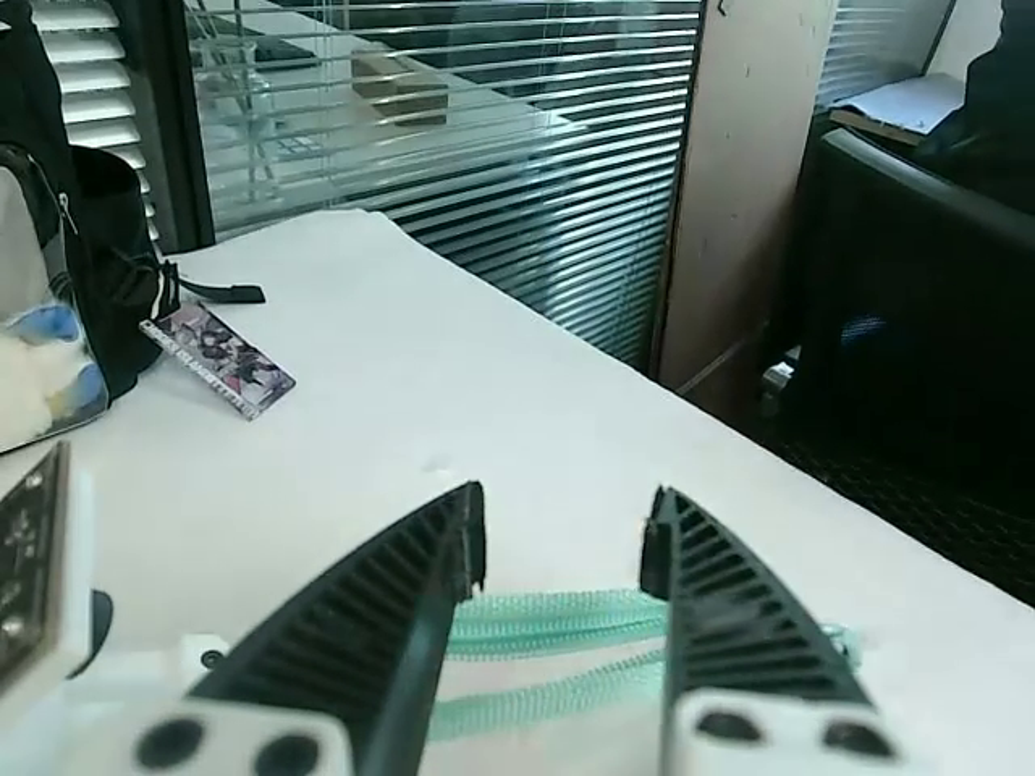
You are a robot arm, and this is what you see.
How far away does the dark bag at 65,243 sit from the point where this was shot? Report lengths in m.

About 0.425 metres.

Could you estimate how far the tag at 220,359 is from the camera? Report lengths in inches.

I'd say 20.7 inches.

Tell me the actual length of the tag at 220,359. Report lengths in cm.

close to 10.1 centimetres

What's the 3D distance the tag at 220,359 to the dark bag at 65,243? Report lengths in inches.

Looks like 5.1 inches.

